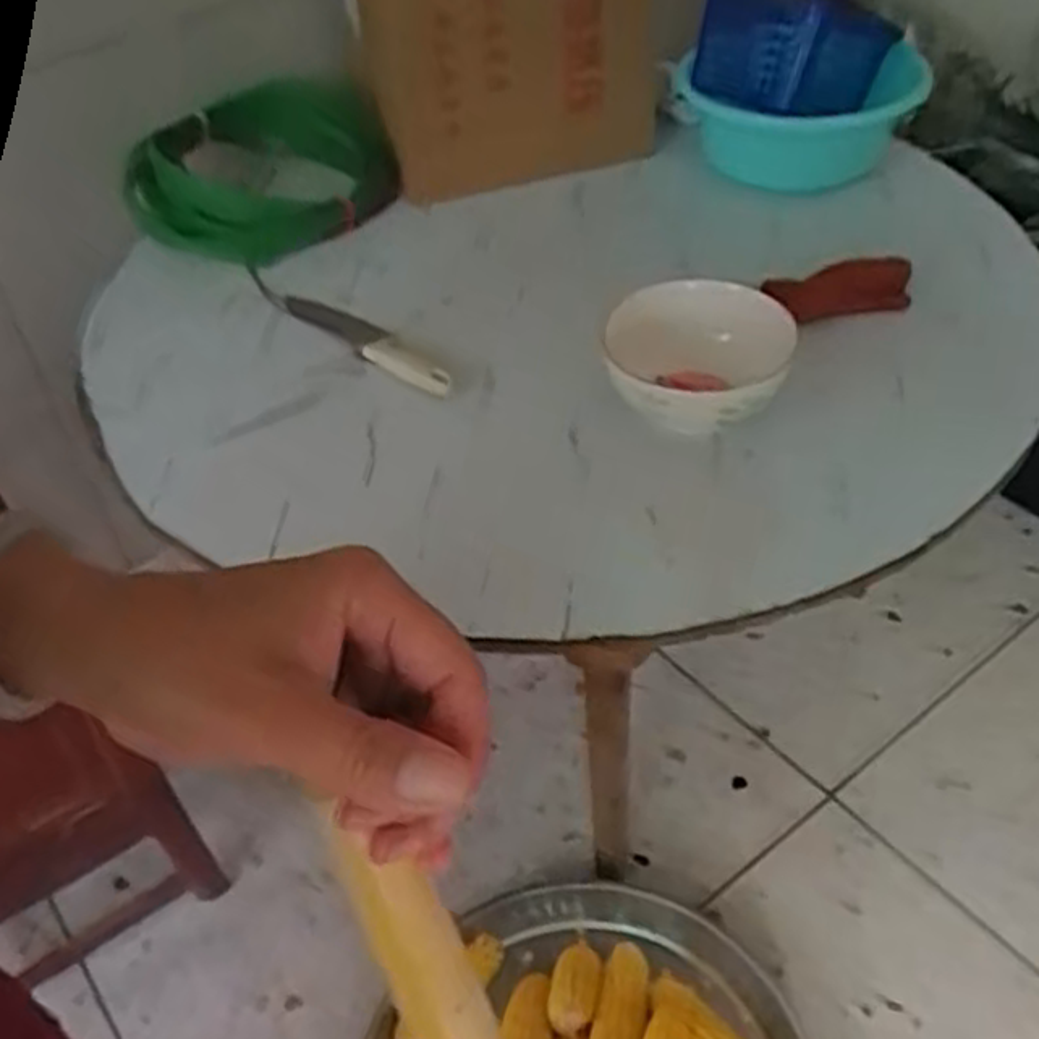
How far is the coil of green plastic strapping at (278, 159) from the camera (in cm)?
140.6
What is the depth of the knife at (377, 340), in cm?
117.7
